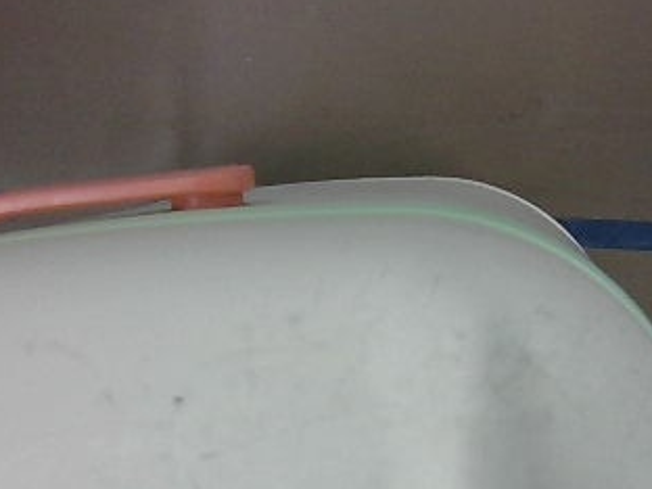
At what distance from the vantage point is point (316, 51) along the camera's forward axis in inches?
13.08

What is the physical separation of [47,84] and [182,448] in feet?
0.728

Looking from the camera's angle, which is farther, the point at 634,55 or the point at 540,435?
the point at 634,55

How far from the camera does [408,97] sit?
0.329 metres

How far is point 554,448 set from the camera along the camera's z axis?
0.151m

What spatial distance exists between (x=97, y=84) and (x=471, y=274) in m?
0.223

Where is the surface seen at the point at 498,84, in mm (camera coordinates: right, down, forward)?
(57, -53, 323)

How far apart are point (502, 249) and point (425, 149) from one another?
0.173m

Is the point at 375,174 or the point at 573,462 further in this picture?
the point at 375,174

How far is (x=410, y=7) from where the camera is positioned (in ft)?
1.065

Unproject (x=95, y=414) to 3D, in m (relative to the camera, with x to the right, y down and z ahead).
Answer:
(-0.037, 0.028, 0.161)

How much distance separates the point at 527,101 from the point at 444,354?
0.617 feet

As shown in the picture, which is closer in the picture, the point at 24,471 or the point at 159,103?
the point at 24,471

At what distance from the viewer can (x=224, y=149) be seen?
34.2 cm

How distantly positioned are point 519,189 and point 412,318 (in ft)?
0.600

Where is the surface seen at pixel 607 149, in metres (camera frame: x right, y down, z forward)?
(0.094, -0.032, 0.319)

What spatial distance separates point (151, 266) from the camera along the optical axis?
0.165 m

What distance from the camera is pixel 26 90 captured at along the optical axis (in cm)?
35.2

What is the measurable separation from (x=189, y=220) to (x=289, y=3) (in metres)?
0.174

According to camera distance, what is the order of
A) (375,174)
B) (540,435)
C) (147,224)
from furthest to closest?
(375,174) > (147,224) > (540,435)

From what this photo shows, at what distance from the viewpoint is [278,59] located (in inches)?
13.18

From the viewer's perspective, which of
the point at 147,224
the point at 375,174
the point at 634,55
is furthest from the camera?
the point at 375,174

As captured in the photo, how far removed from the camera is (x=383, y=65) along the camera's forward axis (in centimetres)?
32.9
